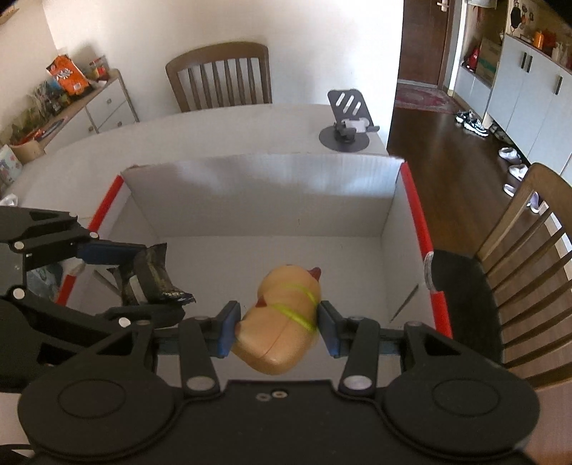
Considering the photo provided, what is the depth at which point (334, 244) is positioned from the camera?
28.5 centimetres

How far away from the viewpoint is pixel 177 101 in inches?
40.40

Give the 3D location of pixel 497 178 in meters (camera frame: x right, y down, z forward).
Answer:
(1.535, -0.465, 1.373)

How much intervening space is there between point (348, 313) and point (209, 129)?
410mm

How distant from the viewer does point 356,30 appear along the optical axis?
30.82 inches

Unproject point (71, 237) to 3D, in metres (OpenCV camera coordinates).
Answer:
(-0.136, -0.004, 0.134)

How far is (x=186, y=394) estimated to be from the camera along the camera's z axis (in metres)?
0.051

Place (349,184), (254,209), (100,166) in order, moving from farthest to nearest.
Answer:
(100,166) > (254,209) > (349,184)

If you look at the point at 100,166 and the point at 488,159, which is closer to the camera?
the point at 100,166

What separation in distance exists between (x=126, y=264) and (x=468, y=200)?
66.23 inches

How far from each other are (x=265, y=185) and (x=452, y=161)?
5.911ft

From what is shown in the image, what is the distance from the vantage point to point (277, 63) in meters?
0.948

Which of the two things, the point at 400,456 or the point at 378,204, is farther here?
the point at 378,204

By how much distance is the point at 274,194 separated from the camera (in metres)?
0.250

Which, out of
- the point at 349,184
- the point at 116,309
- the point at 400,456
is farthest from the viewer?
the point at 349,184

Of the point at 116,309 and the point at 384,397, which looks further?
the point at 116,309

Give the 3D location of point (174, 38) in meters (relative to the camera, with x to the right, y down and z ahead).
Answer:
(-0.456, -0.885, 0.822)

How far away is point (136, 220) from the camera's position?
265 mm

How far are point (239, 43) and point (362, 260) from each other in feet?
3.339

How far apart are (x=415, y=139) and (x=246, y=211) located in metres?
1.830

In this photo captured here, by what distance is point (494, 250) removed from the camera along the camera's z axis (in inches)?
21.18

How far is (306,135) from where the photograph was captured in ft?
1.366

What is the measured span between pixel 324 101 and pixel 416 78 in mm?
1988
